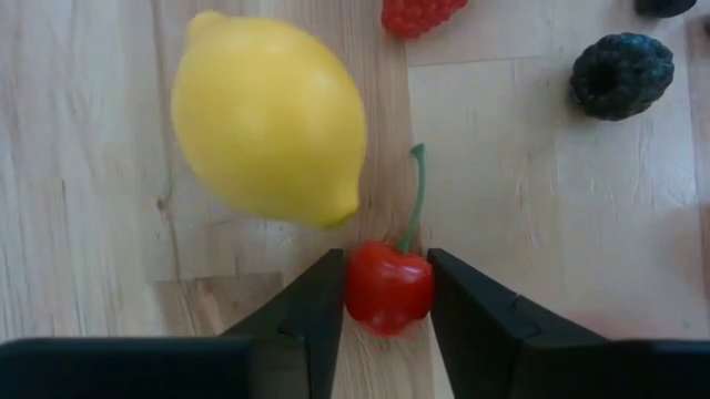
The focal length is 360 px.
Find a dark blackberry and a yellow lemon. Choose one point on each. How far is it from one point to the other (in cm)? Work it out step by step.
Dark blackberry: at (621, 75), depth ~ 9.2 cm
Yellow lemon: at (270, 116), depth ~ 6.9 cm
Offset across the image ~ 8.7 cm
Depth offset = 9.2 - 6.9 = 2.3 cm
Distance = sqrt(offset across the image**2 + depth offset**2) = sqrt(8.7**2 + 2.3**2) = 9.0 cm
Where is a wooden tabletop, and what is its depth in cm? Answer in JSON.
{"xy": [90, 266], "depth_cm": 10.8}
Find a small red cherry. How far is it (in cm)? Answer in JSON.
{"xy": [387, 289], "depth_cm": 8.9}
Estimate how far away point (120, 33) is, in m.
0.11
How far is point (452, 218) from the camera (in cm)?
10.8
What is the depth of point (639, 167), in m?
0.11
